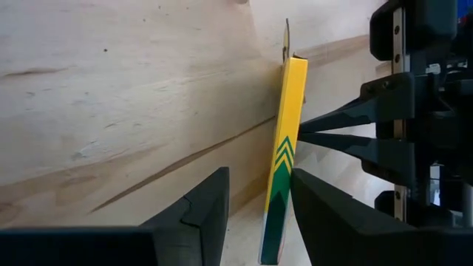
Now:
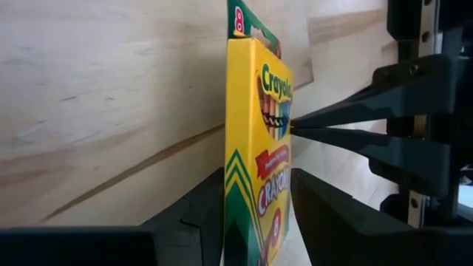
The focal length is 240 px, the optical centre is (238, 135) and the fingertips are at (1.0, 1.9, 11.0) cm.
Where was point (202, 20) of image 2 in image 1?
[204, 62]
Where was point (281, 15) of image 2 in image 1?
[275, 49]
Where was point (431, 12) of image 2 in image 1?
[400, 39]
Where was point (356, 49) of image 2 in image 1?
[349, 71]
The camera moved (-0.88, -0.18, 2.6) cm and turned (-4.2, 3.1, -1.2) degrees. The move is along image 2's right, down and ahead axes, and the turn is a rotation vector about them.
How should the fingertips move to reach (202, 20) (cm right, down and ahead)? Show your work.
Same point in image 1: (204, 62)
Lens distortion: small
Without the rotation = (204, 62) rotated by (4.2, -3.1, 1.2) degrees = (191, 41)
Shift in y = 41 - 20 = 21 px
Pixels from centre = 41 - 135 = -94 px
Depth = (focal length · move down - pixels from centre · move ahead) / shift = (240 · (-0.18) - (-94) · 2.6) / 21 = (-43.2 - (-244.4)) / 21 = 201.2 / 21 = 9.6 cm
Right of the camera = (x - centre x) · depth / focal length = (202 - 238) · 9.6 / 240 = -1.4 cm
Down from the camera = (y - centre y) · depth / focal length = (20 - 135) · 9.6 / 240 = -4.6 cm
Offset = (right, down, depth) - fingertips = (-1.4, -4.6, 9.6) - (1.0, 1.9, 11.0) = (-2.4, -6.5, -1.4) cm
Between the fingers? no
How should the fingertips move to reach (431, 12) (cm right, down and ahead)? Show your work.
Same point in image 1: (400, 39)
Lens distortion: small
Without the rotation = (400, 39) rotated by (4.2, -3.1, 1.2) degrees = (389, 25)
Shift in x = 389 - 431 = -42 px
Pixels from centre = 389 - 238 = 151 px
Depth = (focal length · move right - pixels from centre · move ahead) / shift = (240 · (-0.88) - 151 · 2.6) / (-42) = (-211.2 - 392.6) / (-42) = -603.8 / (-42) = 14.4 cm
Right of the camera ≈ 11.8 cm
Down from the camera ≈ -7.5 cm
Offset = (right, down, depth) - fingertips = (11.8, -7.5, 14.4) - (1.0, 1.9, 11.0) = (10.8, -9.4, 3.4) cm
Between the fingers? no
